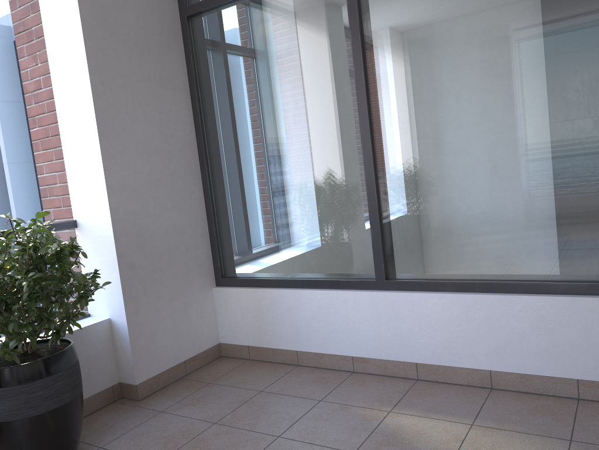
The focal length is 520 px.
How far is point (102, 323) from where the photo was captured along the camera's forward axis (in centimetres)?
306

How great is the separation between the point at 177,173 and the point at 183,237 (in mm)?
427

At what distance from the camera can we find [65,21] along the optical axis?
9.63 feet

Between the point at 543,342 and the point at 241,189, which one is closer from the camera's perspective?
the point at 543,342

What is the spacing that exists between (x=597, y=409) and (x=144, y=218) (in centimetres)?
260

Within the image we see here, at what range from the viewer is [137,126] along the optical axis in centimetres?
316

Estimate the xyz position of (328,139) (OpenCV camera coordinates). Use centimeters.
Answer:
(17, -50, 307)

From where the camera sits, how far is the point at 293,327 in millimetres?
3322

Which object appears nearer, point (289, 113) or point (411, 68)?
point (411, 68)

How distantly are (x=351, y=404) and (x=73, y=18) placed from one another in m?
2.59

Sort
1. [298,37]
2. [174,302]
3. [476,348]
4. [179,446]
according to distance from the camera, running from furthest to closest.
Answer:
[174,302] → [298,37] → [476,348] → [179,446]

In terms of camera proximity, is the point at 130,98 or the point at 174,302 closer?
the point at 130,98

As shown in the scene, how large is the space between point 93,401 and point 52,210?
3.92 ft

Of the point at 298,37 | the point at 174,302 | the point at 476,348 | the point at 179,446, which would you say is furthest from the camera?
the point at 174,302

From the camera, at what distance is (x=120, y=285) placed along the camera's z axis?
3.01 m

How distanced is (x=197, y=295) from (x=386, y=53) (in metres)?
1.96

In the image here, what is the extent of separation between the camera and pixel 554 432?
2.22 metres

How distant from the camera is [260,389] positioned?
120 inches

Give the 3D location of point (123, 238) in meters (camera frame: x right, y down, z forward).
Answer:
(-1.03, 0.08, 3.04)

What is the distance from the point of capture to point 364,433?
2399mm

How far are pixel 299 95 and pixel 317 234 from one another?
0.85 metres

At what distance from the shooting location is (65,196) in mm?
3169

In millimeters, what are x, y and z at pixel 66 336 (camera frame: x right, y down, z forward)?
(-1288, 616, 2867)
